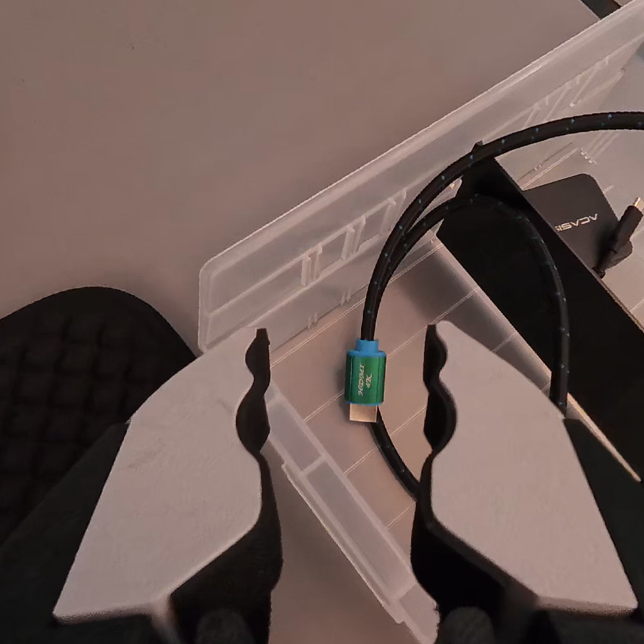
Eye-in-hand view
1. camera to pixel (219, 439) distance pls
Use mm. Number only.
88
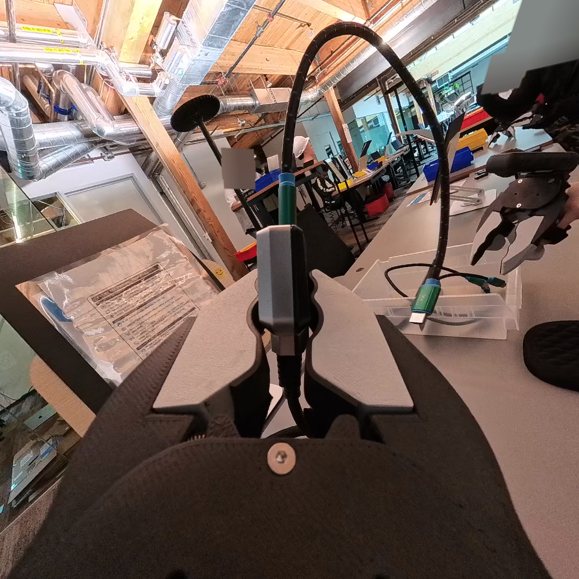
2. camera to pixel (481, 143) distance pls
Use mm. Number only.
2005
